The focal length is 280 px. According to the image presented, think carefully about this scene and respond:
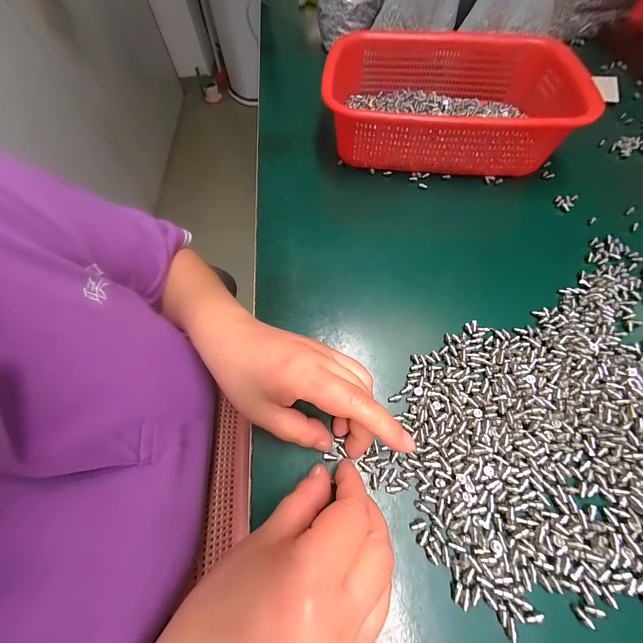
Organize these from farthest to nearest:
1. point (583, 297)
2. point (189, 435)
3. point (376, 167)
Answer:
point (376, 167), point (583, 297), point (189, 435)

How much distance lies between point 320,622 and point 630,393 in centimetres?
25.0

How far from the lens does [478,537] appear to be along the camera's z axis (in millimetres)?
171

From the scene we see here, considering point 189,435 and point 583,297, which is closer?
point 189,435

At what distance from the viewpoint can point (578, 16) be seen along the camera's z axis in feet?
1.518

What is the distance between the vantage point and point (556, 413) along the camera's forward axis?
0.662 ft

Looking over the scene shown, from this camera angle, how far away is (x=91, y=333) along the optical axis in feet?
0.602

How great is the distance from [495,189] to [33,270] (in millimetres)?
434

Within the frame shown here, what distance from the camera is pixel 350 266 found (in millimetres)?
468

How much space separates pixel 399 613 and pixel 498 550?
0.069m

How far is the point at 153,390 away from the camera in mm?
207

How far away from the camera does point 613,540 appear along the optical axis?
0.168 m

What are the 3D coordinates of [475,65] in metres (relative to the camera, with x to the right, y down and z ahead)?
(0.212, -0.353, 0.379)

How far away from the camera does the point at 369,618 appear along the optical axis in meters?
0.130

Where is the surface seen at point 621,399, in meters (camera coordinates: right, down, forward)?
(0.215, 0.056, 0.198)

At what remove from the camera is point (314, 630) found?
0.109 m

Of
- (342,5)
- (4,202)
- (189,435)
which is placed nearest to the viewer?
(4,202)

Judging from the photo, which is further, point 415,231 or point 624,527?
point 415,231

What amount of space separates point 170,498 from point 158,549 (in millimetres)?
28

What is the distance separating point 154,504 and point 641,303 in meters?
0.429

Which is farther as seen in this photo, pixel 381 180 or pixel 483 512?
pixel 381 180

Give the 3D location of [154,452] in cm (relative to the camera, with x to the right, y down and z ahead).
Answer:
(-11.6, 9.1, 19.2)

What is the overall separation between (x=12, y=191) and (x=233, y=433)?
0.295 meters
